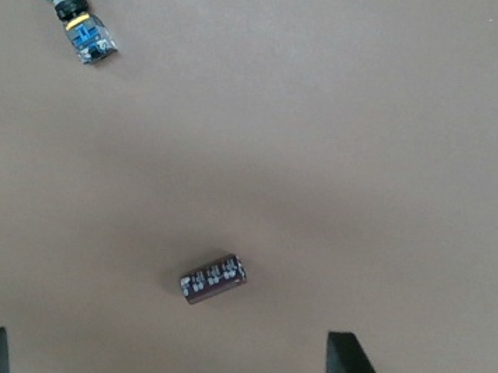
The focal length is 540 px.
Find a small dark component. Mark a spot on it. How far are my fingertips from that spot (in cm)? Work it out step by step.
Where the fingertips would meet: pixel (172, 345), depth ≈ 16.4 cm
Small dark component: pixel (222, 275), depth ≈ 53.3 cm
Ahead = object depth - fingertip depth = 53.3 - 16.4 = 36.9 cm
Right of the fingertips ≈ 2.4 cm
Down from the fingertips ≈ 6.5 cm
Distance = √(ahead² + right² + down²) = √(36.9² + 2.4² + 6.5²) = 37.5 cm
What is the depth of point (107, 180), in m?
0.55
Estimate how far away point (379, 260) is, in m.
0.55
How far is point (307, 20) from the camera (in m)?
0.52
